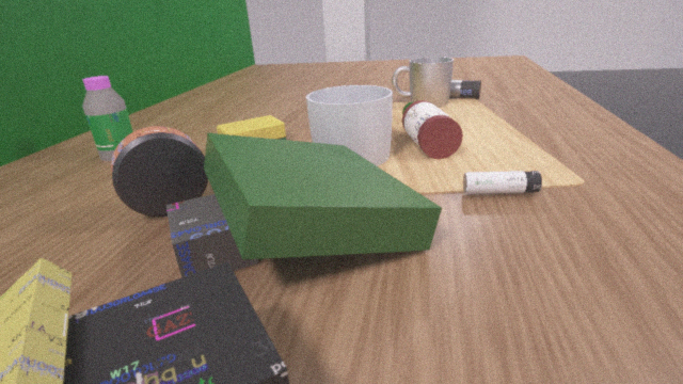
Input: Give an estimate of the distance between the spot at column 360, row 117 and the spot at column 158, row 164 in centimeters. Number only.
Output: 21.0
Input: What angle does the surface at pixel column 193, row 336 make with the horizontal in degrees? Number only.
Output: 0
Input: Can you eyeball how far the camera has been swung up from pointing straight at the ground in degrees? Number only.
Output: 64
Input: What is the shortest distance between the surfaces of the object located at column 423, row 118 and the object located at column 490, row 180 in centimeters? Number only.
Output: 8.3
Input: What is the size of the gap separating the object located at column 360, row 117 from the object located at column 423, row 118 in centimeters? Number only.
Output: 2.8
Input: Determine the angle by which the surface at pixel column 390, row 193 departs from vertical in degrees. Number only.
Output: 74
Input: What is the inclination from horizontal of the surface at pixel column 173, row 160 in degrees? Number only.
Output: 90
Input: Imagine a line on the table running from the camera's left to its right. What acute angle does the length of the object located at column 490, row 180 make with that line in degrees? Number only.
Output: 4
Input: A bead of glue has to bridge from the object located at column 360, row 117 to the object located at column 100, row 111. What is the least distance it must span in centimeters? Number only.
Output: 26.8
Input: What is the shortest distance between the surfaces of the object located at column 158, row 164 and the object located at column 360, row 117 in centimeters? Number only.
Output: 13.0
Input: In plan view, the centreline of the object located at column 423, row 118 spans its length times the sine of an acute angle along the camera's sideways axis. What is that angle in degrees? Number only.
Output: 4
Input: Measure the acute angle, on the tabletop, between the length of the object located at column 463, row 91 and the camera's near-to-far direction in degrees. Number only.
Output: 65
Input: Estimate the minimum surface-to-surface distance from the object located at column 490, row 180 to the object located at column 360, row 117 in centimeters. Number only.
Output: 10.7
